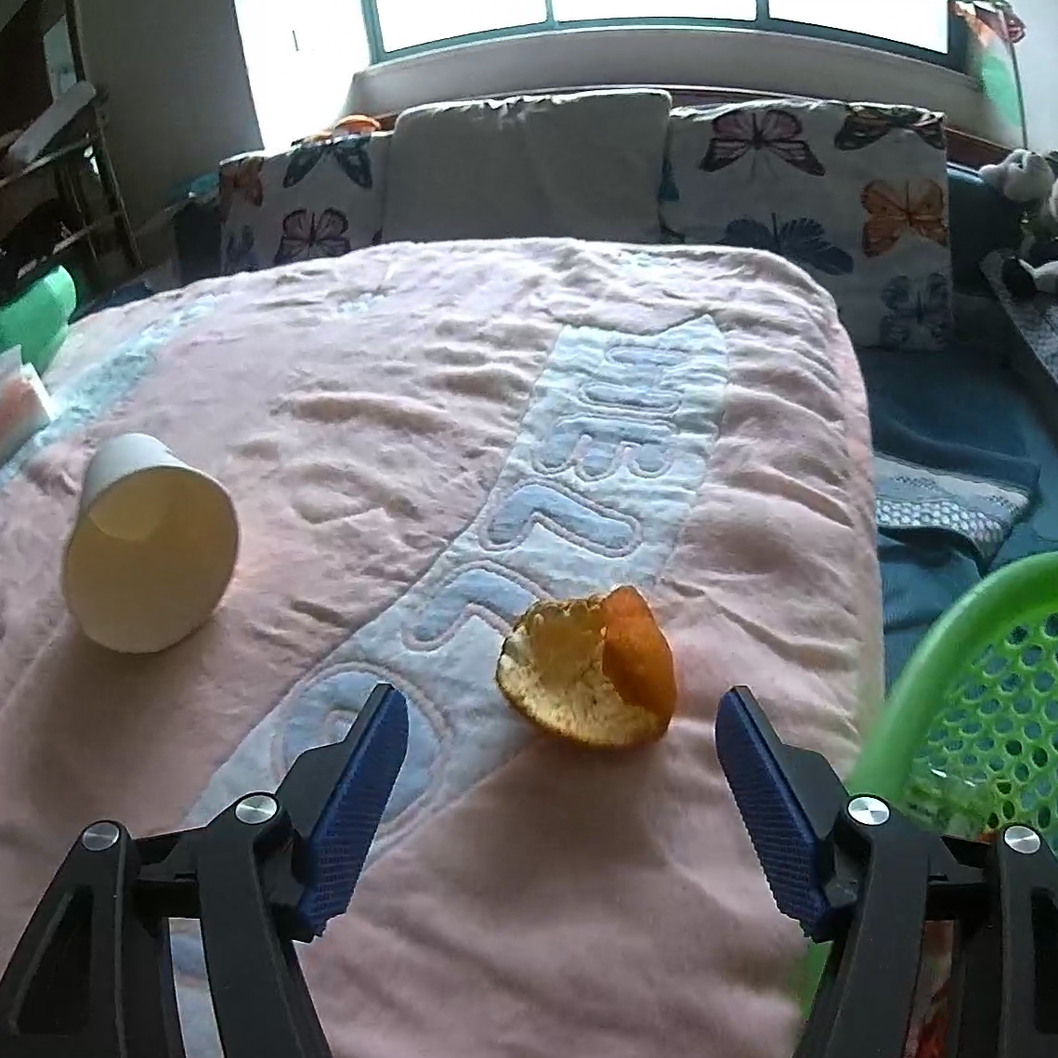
1. From the camera's view, which side of the cup should I push, right or left, to slide it away from the orange peel?
right
2. If I drag the orange peel straight toward the cup, which way does it move in the image, right or left?
left
